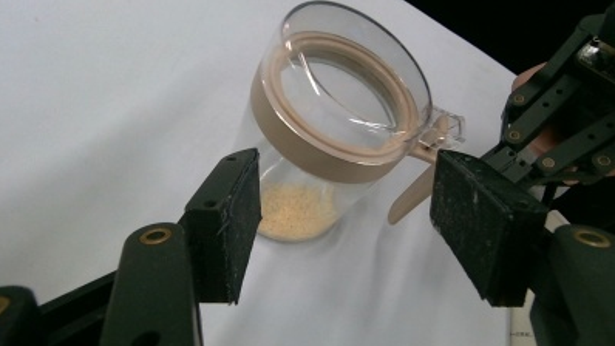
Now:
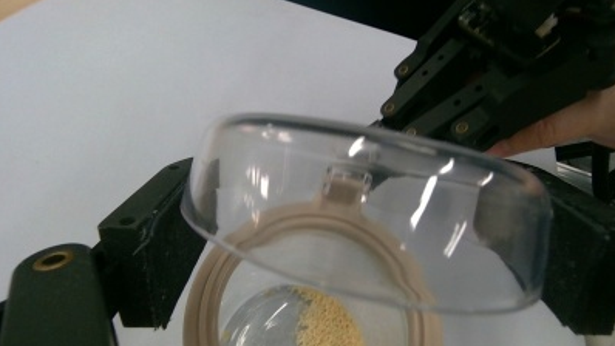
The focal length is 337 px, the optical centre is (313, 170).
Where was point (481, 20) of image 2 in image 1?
moved
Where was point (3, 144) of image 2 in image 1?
out of view
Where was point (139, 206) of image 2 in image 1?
on the gripper
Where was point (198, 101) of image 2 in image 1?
[258, 2]
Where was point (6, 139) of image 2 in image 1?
out of view
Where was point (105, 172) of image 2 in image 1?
[183, 27]
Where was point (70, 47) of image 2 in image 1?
out of view
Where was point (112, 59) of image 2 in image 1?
out of view
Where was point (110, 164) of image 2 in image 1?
[187, 23]
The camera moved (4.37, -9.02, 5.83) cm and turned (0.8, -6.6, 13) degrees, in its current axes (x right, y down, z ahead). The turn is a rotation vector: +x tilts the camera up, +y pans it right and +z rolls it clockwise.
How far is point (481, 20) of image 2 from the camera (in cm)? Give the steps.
Same point in image 1: it moved, so can't triangulate
Depth by eye ≈ 14.4 cm
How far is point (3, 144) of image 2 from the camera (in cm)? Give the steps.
Same point in image 1: out of view, so can't triangulate
Depth by eye ≈ 22.6 cm
